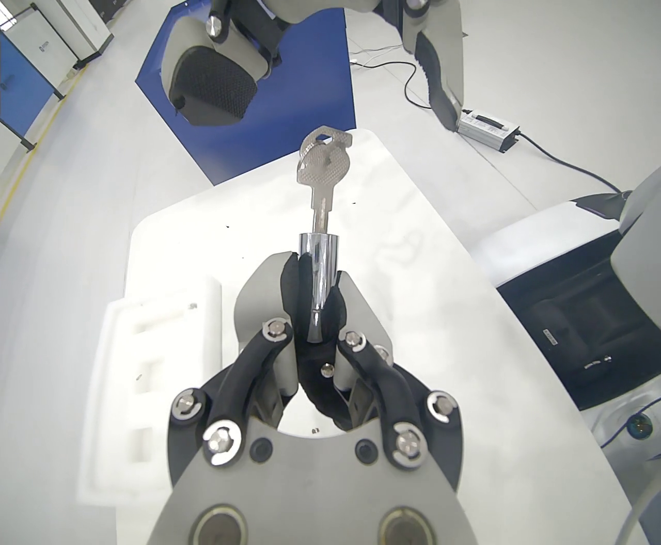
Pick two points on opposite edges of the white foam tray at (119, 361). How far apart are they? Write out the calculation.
Real size: about 29.0 cm
Opposite edges: (129, 507), (171, 293)
Size in pixels = sqrt((171 - 129)^2 + (507 - 293)^2) = 218 px
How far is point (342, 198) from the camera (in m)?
0.46
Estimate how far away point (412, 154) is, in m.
1.30
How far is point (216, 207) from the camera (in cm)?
53.6
